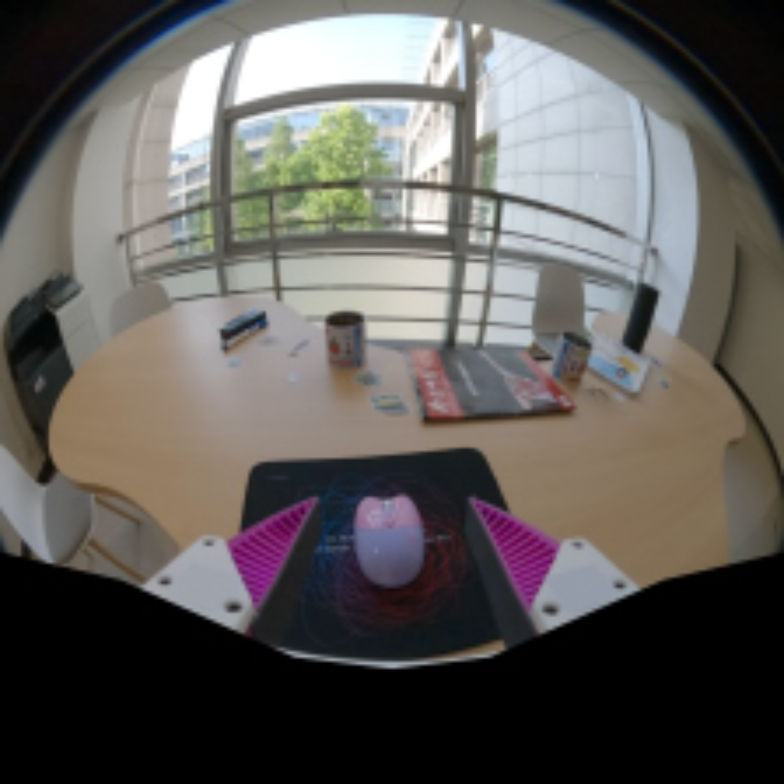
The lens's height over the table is 290 millimetres.
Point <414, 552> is 36 millimetres above the table.
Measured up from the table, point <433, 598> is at 0 millimetres.
